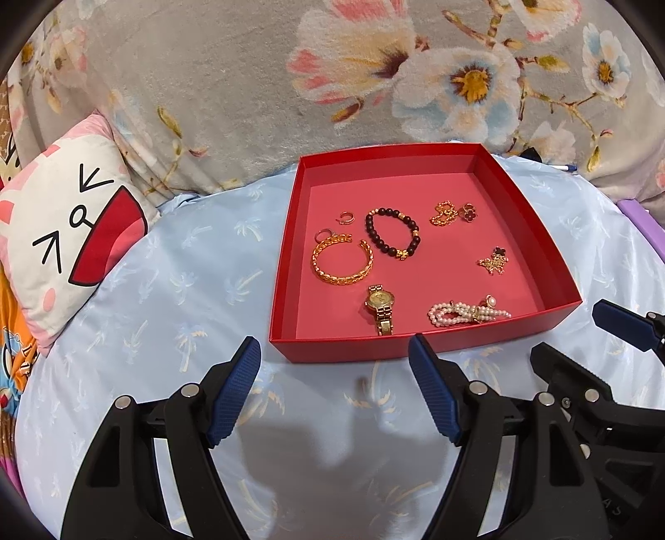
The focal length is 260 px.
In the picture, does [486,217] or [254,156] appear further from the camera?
[254,156]

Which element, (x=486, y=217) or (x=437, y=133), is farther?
(x=437, y=133)

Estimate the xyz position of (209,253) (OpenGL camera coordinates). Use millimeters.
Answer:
(-154, 21, -293)

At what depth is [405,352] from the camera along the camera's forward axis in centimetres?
16.9

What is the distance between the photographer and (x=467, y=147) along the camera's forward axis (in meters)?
0.272

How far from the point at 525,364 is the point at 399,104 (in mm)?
364

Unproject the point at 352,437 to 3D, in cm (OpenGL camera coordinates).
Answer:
(1.3, -11.3, -14.5)

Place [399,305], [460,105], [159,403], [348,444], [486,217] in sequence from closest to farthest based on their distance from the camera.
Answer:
1. [159,403]
2. [348,444]
3. [399,305]
4. [486,217]
5. [460,105]

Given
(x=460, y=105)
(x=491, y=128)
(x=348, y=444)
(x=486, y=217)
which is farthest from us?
(x=491, y=128)

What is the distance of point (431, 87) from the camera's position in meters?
0.278

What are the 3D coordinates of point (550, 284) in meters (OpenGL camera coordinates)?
(0.197, -0.013, -0.170)

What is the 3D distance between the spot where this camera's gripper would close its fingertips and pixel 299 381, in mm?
75

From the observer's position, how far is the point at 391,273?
23.1 cm

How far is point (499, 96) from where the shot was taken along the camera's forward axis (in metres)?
0.264

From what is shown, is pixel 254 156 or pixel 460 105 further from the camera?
pixel 254 156

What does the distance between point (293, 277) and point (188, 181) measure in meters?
0.355

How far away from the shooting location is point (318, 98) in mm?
309

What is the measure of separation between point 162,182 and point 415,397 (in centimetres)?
55.0

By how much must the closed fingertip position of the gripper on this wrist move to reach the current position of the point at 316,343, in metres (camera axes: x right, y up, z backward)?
(-0.010, -0.011, -0.023)

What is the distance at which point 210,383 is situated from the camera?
7.6 centimetres

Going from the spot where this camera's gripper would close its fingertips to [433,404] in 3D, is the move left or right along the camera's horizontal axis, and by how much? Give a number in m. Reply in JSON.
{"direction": "right", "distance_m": 0.038}

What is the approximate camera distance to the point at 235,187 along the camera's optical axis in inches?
17.01

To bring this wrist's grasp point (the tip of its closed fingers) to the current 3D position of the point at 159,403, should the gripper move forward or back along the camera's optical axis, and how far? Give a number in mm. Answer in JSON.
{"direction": "back", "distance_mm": 65}

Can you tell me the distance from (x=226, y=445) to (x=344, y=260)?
196 mm

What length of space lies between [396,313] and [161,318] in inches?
9.89

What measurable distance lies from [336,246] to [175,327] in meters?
0.193

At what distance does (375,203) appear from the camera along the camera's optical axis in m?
0.292
